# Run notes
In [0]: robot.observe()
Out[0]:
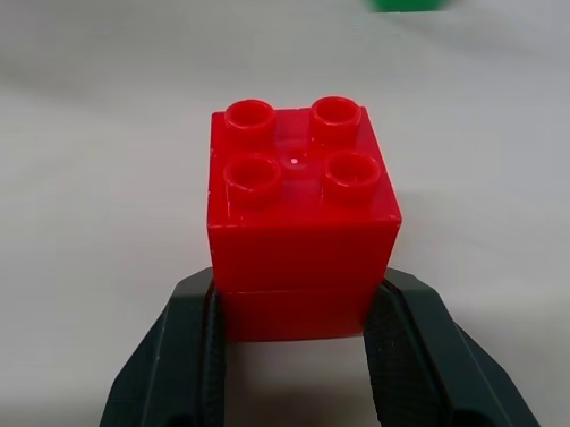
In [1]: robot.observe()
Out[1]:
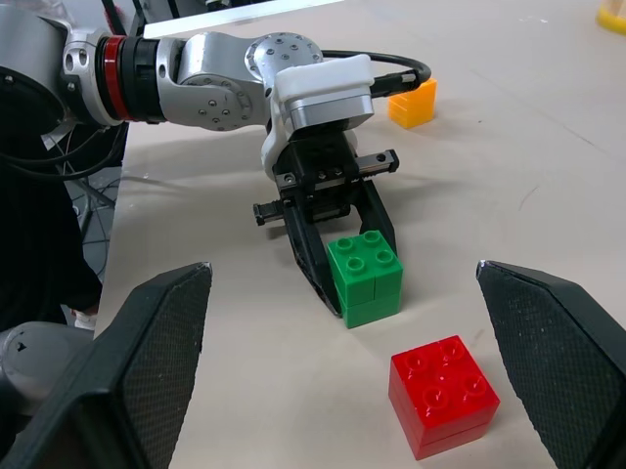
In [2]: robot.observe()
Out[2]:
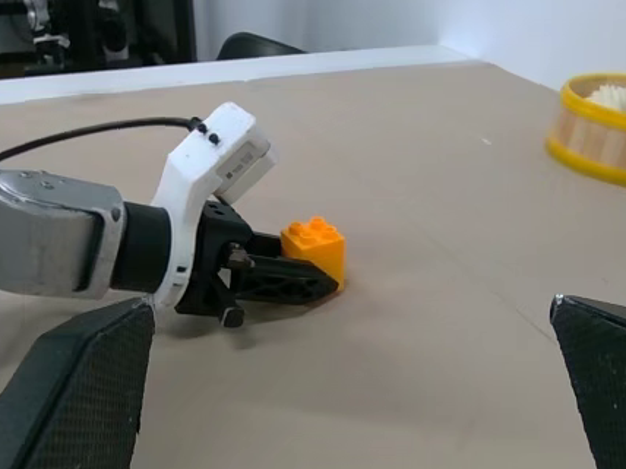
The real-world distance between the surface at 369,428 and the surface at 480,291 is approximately 0.145 m.
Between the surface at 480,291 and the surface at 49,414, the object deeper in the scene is the surface at 480,291.
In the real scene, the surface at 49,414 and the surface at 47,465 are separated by 0.005 m, point to point.
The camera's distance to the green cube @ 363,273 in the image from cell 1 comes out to 0.195 m.
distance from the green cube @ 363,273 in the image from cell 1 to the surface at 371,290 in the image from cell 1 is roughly 0.011 m
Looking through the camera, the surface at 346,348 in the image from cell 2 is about 0.316 m away.
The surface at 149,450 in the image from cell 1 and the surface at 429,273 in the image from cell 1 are 0.198 m apart.
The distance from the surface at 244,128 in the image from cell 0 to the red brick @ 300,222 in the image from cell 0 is 0.022 m.
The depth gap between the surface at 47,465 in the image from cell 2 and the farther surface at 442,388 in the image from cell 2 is 0.237 m.
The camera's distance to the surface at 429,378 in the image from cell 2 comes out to 0.301 m.
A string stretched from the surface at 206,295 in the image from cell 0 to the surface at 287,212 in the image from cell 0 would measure 0.021 m.
